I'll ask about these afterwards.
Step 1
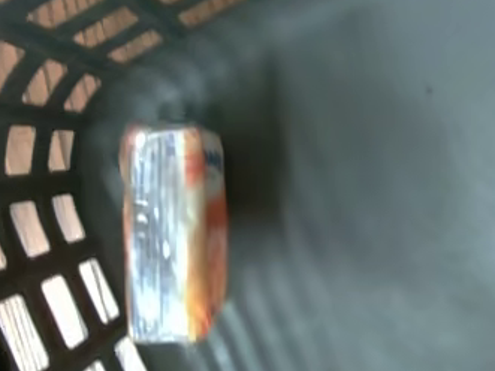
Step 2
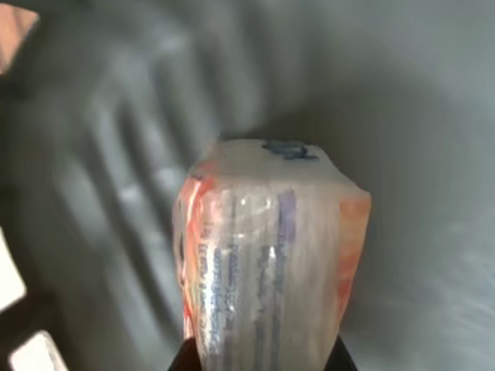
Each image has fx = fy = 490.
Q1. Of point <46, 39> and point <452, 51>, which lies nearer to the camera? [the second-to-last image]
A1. point <46, 39>

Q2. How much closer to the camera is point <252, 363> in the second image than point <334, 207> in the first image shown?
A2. 13.6 centimeters

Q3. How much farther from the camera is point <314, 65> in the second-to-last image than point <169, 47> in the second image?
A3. 8.5 centimeters

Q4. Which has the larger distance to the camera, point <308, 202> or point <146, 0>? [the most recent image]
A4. point <146, 0>

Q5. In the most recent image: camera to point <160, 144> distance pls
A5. 11.9 centimeters

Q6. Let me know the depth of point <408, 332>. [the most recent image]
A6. 12.0 centimeters

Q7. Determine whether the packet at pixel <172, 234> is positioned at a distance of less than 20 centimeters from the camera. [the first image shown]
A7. yes

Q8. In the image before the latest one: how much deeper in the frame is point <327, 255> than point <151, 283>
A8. 4.5 centimeters

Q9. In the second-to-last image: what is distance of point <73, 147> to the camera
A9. 20.1 centimeters

